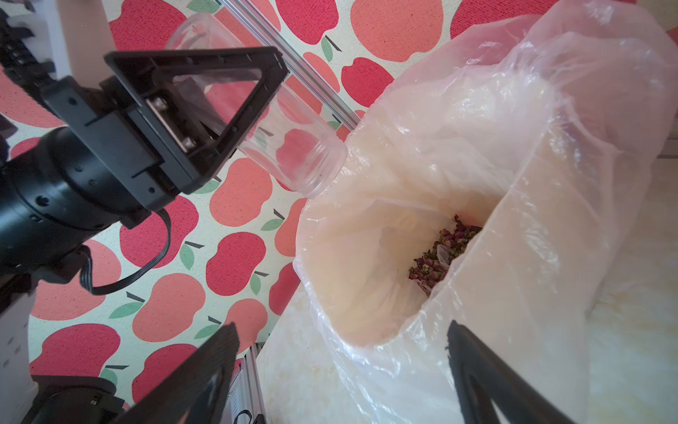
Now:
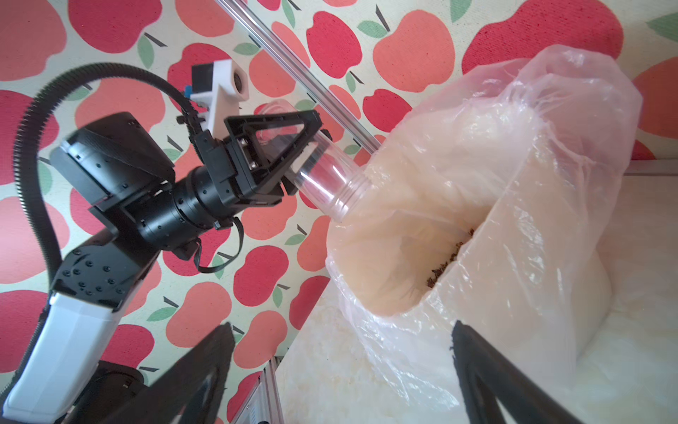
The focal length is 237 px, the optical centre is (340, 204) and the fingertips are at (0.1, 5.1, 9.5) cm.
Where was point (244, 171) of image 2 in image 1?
[175, 155]
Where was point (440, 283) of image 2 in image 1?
[424, 312]
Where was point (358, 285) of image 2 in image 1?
[329, 295]
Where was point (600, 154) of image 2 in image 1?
[627, 141]
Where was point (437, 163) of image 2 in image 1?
[421, 145]
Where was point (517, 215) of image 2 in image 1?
[526, 224]
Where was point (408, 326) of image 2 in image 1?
[383, 365]
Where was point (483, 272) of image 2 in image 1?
[479, 297]
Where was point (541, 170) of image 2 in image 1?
[557, 163]
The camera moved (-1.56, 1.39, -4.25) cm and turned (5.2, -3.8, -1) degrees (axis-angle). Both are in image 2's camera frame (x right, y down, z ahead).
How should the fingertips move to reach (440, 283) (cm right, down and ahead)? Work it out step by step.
In image 1: (424, 312)
Lens distortion: small
Corrected for the turn = (424, 312) rotated by (-5.2, 3.8, 1) degrees = (445, 344)
Parallax in y = 344 - 283 = 61 px
Pixels from centre = 344 - 204 = 140 px
Depth = (focal length * move down - pixels from centre * move ahead) / parallax = (237 * 1.39 - 140 * (-4.25)) / 61 = (329.43 - (-595)) / 61 = 924.43 / 61 = 15.2 cm
Right of the camera ≈ 6.4 cm
Down from the camera ≈ 4.7 cm
Offset = (right, down, depth) - fingertips = (6.4, 4.7, 15.2) - (0.1, 5.1, 9.5) = (6.3, -0.4, 5.7) cm
Between the fingers? no
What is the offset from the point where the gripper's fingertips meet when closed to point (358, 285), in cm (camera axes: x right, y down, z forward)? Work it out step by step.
In image 1: (329, 295)
Lens distortion: small
Corrected for the turn = (329, 295) rotated by (-5.2, 3.8, 1) degrees = (343, 320)
Parallax in y = 320 - 285 = 35 px
Pixels from centre = 320 - 204 = 116 px
Depth = (focal length * move down - pixels from centre * move ahead) / parallax = (237 * 1.39 - 116 * (-4.25)) / 35 = (329.43 - (-493)) / 35 = 822.43 / 35 = 23.5 cm
Right of the camera ≈ 1.8 cm
Down from the camera ≈ 7.4 cm
Offset = (right, down, depth) - fingertips = (1.8, 7.4, 23.5) - (0.1, 5.1, 9.5) = (1.7, 2.3, 14.0) cm
Between the fingers? no
